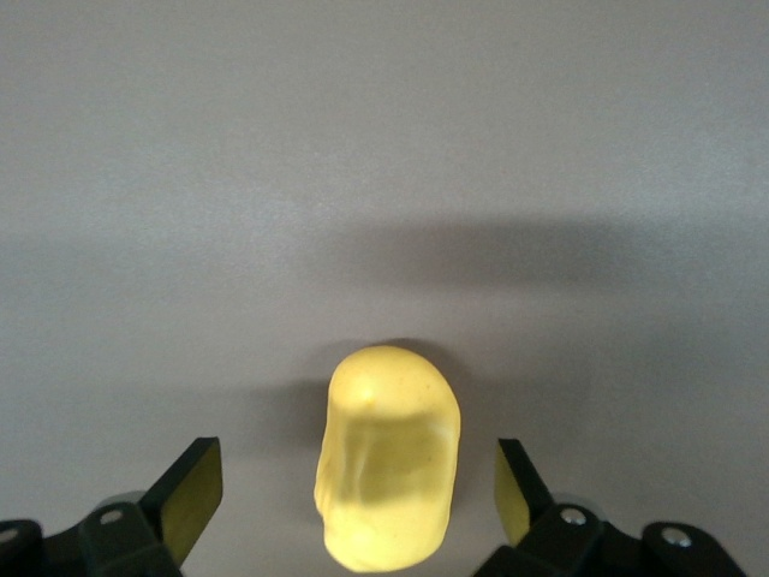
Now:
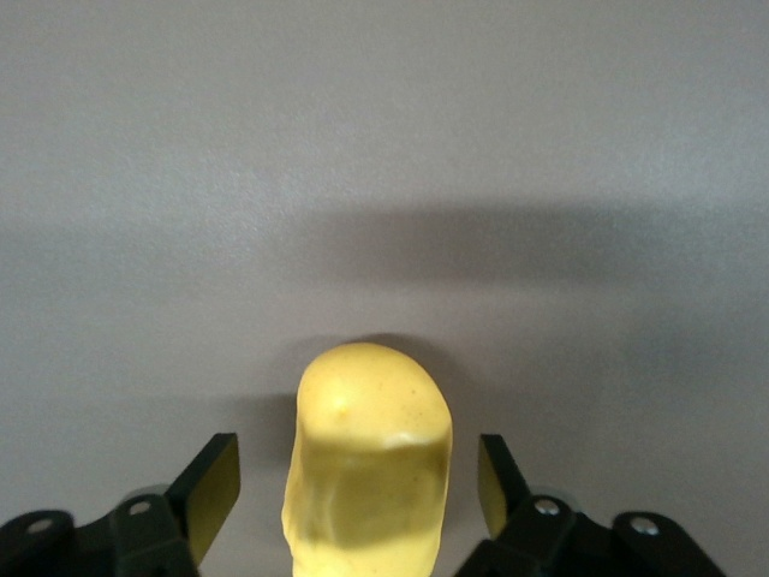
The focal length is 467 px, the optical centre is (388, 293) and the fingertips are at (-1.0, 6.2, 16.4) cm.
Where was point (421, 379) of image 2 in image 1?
[434, 376]
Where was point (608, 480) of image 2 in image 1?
[597, 468]
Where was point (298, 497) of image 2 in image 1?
[330, 474]
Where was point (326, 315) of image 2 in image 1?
[351, 322]
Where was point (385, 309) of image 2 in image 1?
[402, 317]
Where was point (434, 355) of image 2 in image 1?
[444, 356]
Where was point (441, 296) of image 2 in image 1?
[451, 306]
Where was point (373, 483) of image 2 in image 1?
[394, 462]
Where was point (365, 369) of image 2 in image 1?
[388, 367]
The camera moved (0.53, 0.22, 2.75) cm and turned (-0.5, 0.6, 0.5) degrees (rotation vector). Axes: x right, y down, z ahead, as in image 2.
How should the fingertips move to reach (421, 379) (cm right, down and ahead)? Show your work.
In image 1: (434, 376)
Lens distortion: small
Corrected for the turn = (434, 376) rotated by (0.5, -0.6, -0.5) degrees = (430, 371)
Shift in x = 430 - 421 = 9 px, too small to triangulate
Estimated depth: about 15.2 cm
Right of the camera = (x - centre x) * depth / focal length = (421 - 388) * 15.2 / 467 = 1.1 cm
Down from the camera = (y - centre y) * depth / focal length = (379 - 293) * 15.2 / 467 = 2.8 cm
Offset = (right, down, depth) - fingertips = (1.1, 2.8, 15.2) - (-1.0, 6.2, 16.4) = (2.1, -3.4, -1.2) cm
Is that point where the fingertips would close? no
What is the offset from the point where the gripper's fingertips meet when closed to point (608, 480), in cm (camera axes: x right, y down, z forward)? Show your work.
In image 1: (597, 468)
Lens distortion: small
Corrected for the turn = (597, 468) rotated by (0.5, -0.6, -0.5) degrees = (592, 461)
Shift in y = 461 - 480 = -19 px
Pixels from centre = 461 - 293 = 168 px
Depth = (focal length * move down - pixels from centre * move ahead) / shift = (467 * 0.22 - 168 * 2.75) / (-19) = (102.74 - 462) / (-19) = -359.26 / (-19) = 18.9 cm
Right of the camera = (x - centre x) * depth / focal length = (608 - 388) * 18.9 / 467 = 8.9 cm
Down from the camera = (y - centre y) * depth / focal length = (480 - 293) * 18.9 / 467 = 7.6 cm
Offset = (right, down, depth) - fingertips = (8.9, 7.6, 18.9) - (-1.0, 6.2, 16.4) = (9.9, 1.4, 2.5) cm
Is that point where the fingertips would close? no
